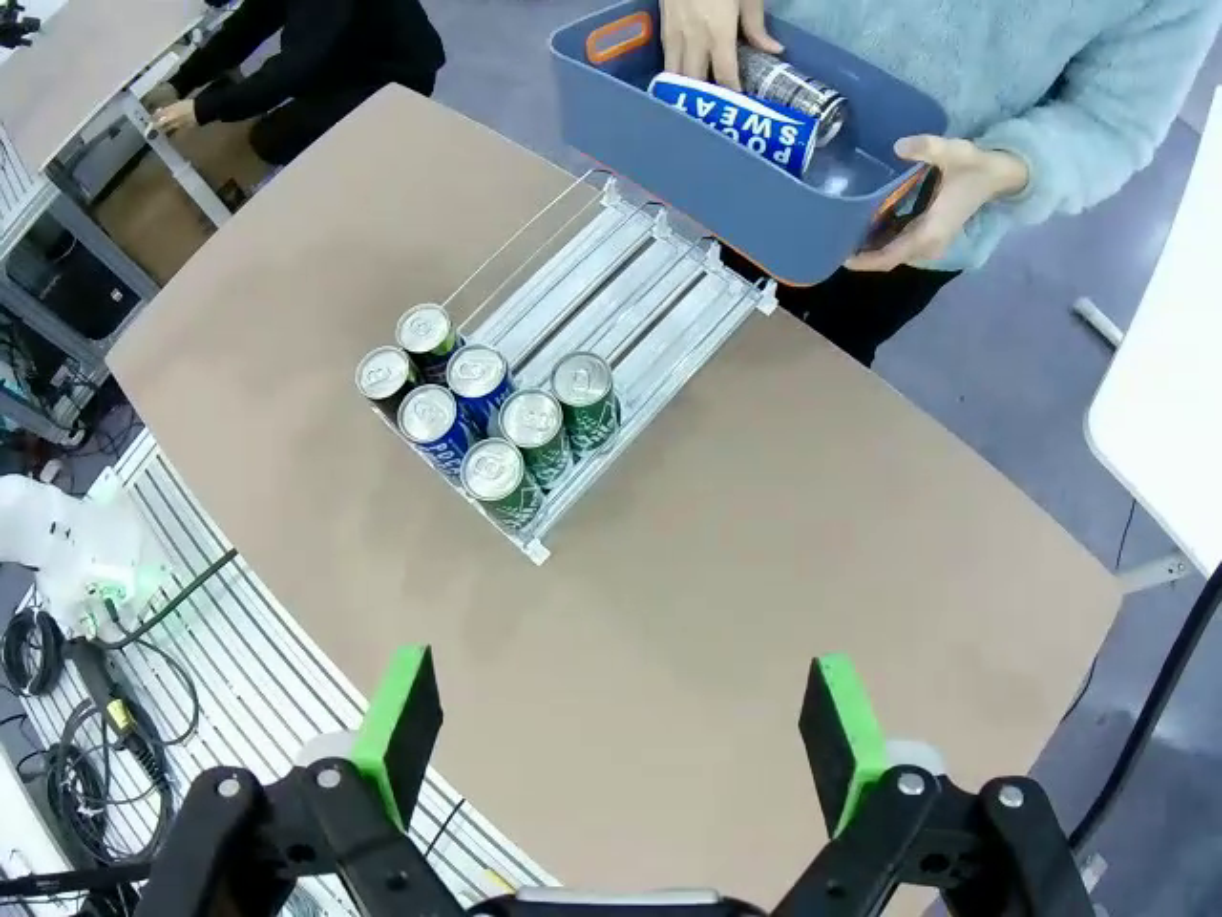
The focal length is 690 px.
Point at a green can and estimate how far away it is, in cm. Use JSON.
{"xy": [493, 476], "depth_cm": 53.9}
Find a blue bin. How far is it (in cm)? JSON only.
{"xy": [791, 224], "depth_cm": 43.5}
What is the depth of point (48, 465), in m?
1.66
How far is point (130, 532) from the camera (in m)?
0.81
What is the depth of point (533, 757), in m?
0.60
